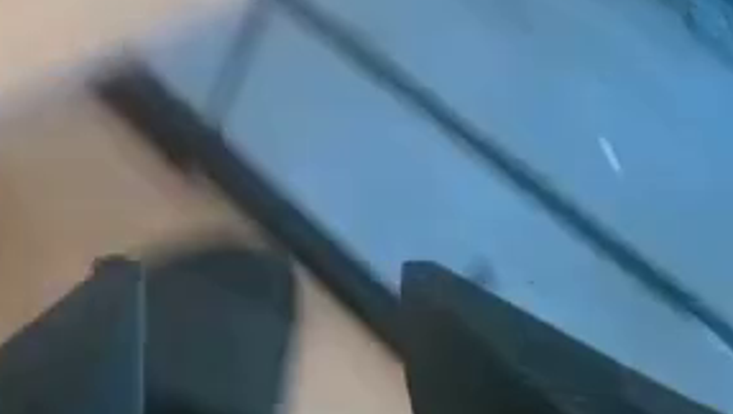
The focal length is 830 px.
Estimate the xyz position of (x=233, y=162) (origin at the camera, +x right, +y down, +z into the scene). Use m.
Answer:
(-0.081, -0.027, 0.499)

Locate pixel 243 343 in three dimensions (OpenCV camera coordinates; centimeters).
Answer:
(-5.6, 6.1, 37.4)

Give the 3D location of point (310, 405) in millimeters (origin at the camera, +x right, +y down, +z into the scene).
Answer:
(-31, 102, 435)

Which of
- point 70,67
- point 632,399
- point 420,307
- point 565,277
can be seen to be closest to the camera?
point 632,399

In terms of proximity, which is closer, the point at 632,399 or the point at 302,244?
the point at 632,399

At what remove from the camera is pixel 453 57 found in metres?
2.101

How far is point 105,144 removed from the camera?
1.603 ft

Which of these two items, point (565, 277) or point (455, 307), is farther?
point (565, 277)

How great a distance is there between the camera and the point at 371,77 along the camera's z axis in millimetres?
1954

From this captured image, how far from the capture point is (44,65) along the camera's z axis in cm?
32.1

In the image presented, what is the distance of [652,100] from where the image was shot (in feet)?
7.494

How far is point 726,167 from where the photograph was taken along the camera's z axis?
87.49 inches

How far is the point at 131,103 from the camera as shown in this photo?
0.514 metres

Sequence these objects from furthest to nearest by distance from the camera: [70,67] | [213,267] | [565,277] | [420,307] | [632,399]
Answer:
[565,277], [213,267], [70,67], [420,307], [632,399]

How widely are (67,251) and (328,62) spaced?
153.9cm

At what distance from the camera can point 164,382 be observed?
0.352 m

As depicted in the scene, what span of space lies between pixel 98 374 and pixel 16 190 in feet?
1.333

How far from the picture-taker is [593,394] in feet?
0.249

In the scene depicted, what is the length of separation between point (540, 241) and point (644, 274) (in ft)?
0.793

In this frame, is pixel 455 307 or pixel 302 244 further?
pixel 302 244

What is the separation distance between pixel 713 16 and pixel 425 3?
99.2cm

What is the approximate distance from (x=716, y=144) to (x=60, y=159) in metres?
2.080
